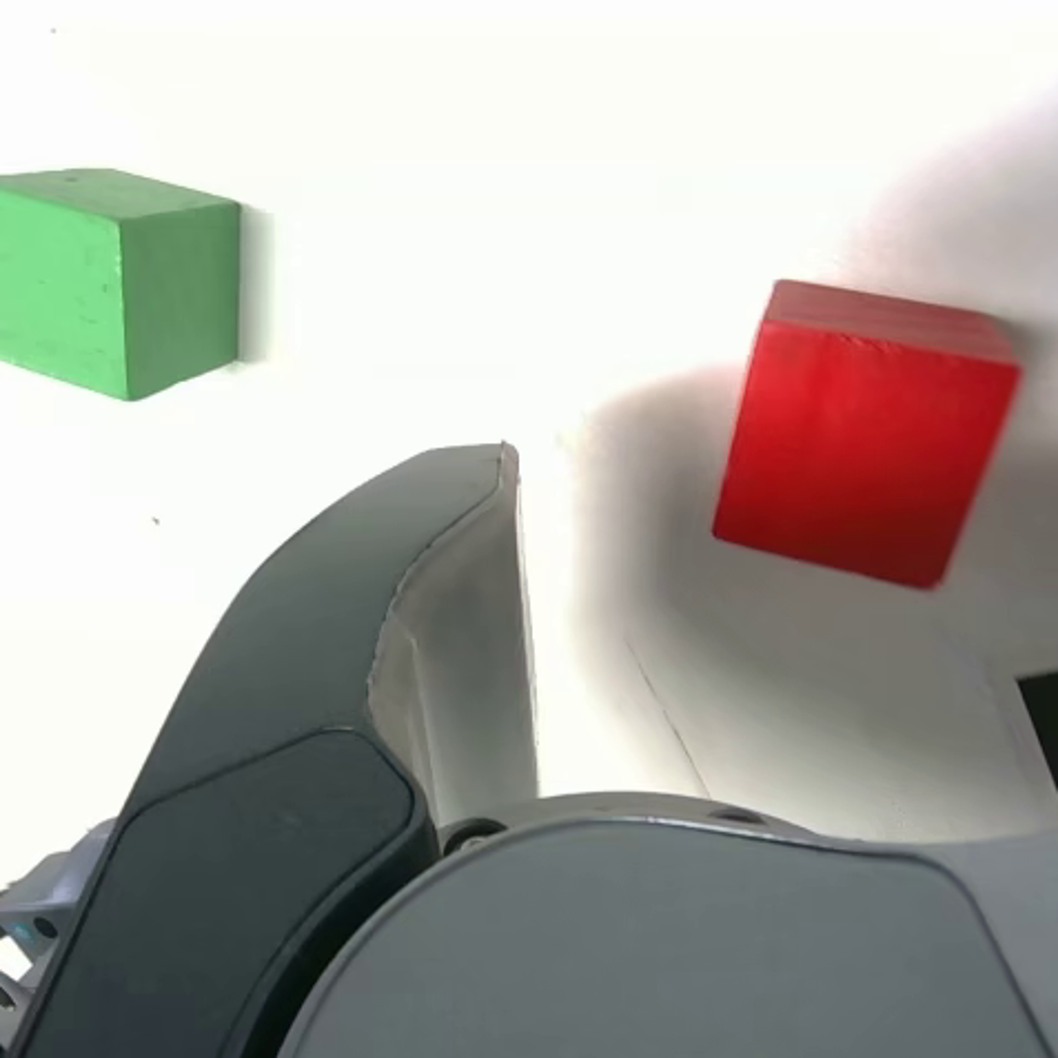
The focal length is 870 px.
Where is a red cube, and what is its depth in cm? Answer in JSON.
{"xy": [866, 431], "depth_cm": 13.9}
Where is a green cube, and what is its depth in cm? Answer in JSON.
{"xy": [100, 278], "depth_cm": 17.8}
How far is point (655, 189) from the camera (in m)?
0.17
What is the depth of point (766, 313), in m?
0.14
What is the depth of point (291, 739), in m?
0.07
